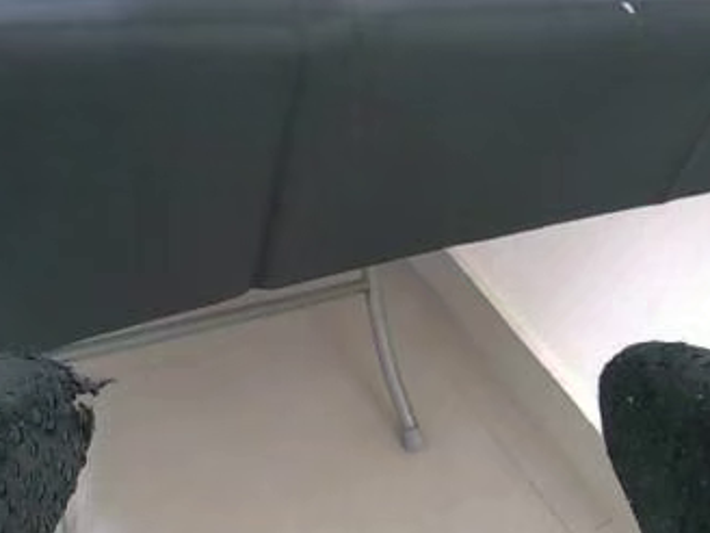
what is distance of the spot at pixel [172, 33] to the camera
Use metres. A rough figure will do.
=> From the lens, the spot at pixel [172, 33] is about 0.29m away.
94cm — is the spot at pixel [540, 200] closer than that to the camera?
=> yes
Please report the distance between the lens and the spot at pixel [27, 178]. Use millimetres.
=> Relative to the camera, the spot at pixel [27, 178] sits at a depth of 289mm.
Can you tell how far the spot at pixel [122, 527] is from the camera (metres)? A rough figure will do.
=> Relative to the camera, the spot at pixel [122, 527] sits at a depth of 0.86m.
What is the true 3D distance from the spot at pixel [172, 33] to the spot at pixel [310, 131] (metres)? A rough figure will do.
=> In the real scene, the spot at pixel [172, 33] and the spot at pixel [310, 131] are separated by 0.07m, point to point.
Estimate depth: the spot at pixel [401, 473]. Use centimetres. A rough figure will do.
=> The spot at pixel [401, 473] has a depth from the camera of 102cm.
